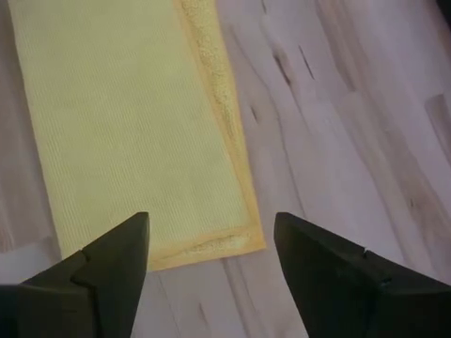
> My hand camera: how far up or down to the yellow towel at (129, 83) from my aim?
0.036m up.
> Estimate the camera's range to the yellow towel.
0.241m.
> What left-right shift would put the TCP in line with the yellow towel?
0.054m left.
